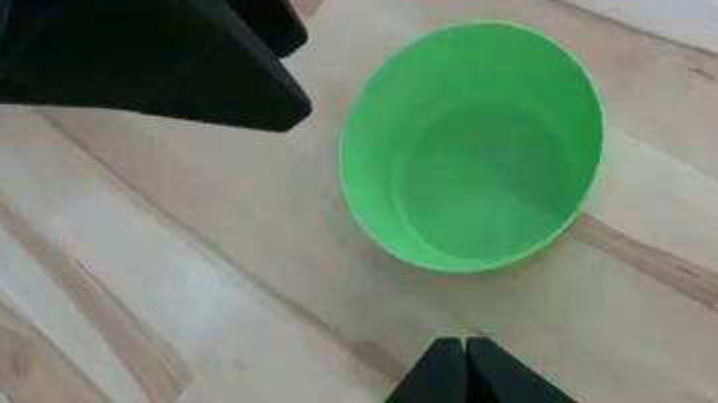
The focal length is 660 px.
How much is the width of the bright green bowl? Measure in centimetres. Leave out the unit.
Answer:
12.1
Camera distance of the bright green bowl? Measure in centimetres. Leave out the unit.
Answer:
33.6
